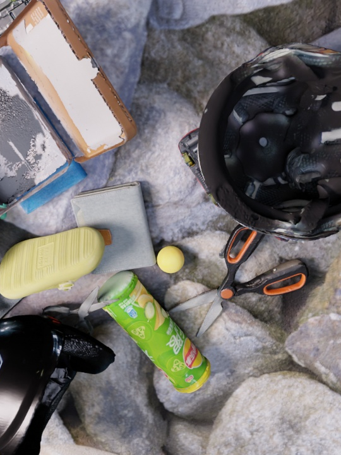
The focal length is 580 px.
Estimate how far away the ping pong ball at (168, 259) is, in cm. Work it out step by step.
Edge pixels: (156, 259), (184, 259)
True span across the line of sight ≈ 4.3 cm
Span in the image = 184 - 156 = 28 px
Distance from the camera = focal length * true span / span in the image = 580 * 4.3 / 28 = 89.1 cm
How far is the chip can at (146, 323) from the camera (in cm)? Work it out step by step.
Edge pixels: (108, 279), (201, 387)
True span across the line of sight ≈ 22.2 cm
Span in the image = sqrt((201 - 108)^2 + (387 - 279)^2) = 143 px
Distance from the camera = focal length * true span / span in the image = 580 * 22.2 / 143 = 90.0 cm
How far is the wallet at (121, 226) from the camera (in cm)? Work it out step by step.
Edge pixels: (104, 187), (121, 270)
True span across the line of sight ≈ 12.4 cm
Span in the image = sqrt((121 - 104)^2 + (270 - 187)^2) = 85 px
Distance from the camera = focal length * true span / span in the image = 580 * 12.4 / 85 = 84.6 cm
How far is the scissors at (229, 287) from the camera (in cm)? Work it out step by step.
Edge pixels: (240, 224), (170, 312)
True span across the line of sight ≈ 17.3 cm
Span in the image = sqrt((240 - 170)^2 + (312 - 224)^2) = 112 px
Distance from the camera = focal length * true span / span in the image = 580 * 17.3 / 112 = 89.6 cm
